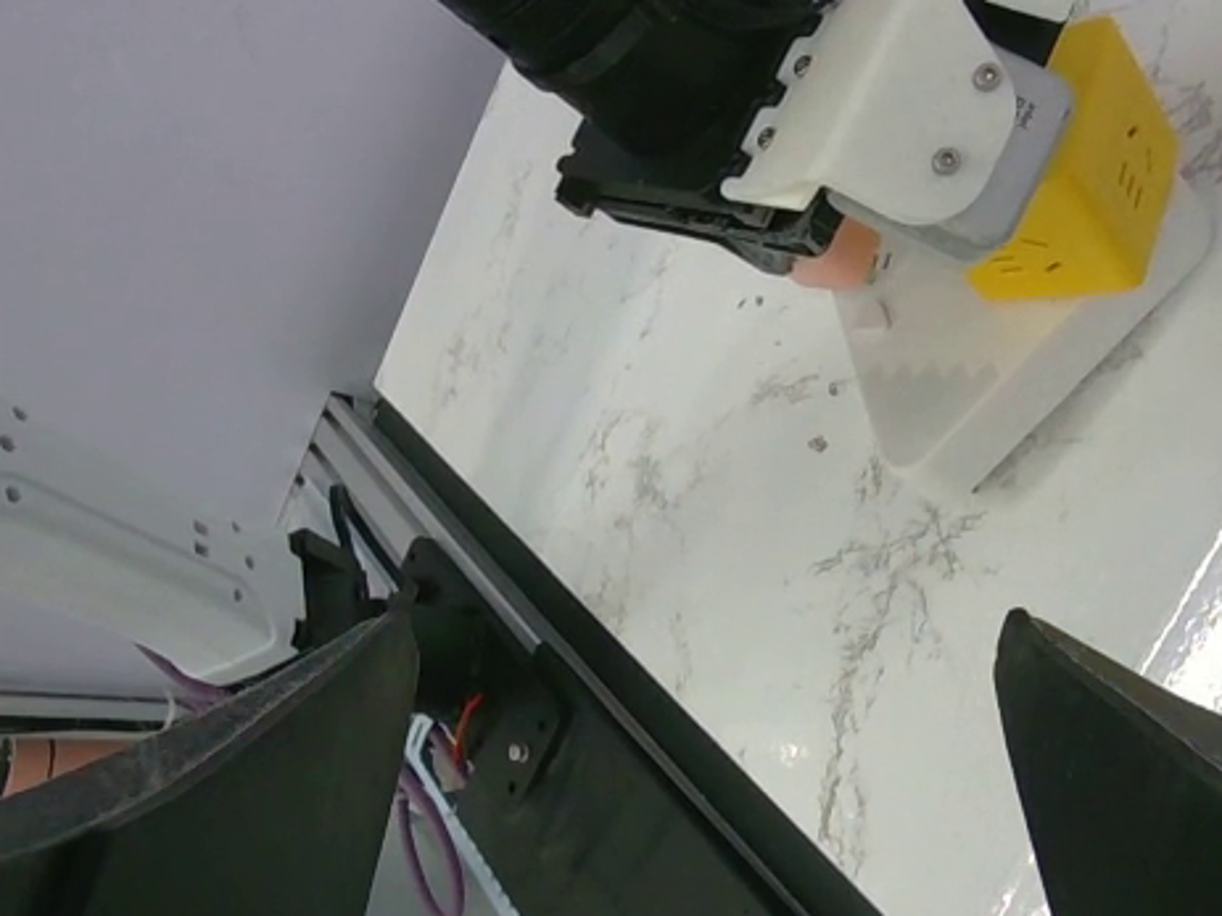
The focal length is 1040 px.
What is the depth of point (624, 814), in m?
0.492
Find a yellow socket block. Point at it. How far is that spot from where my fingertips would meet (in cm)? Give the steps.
Where the fingertips would meet: at (702, 643), depth ≈ 14.9 cm
Yellow socket block: at (1086, 233), depth ≈ 30.3 cm
Ahead = object depth − fingertip depth = 30.3 − 14.9 = 15.4 cm
Right of the fingertips ≈ 11.1 cm
Down from the fingertips ≈ -9.9 cm
Straight-line distance = √(ahead² + right² + down²) = √(15.4² + 11.1² + (-9.9)²) = 21.4 cm
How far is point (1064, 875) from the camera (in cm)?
12.1
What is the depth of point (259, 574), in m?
0.455
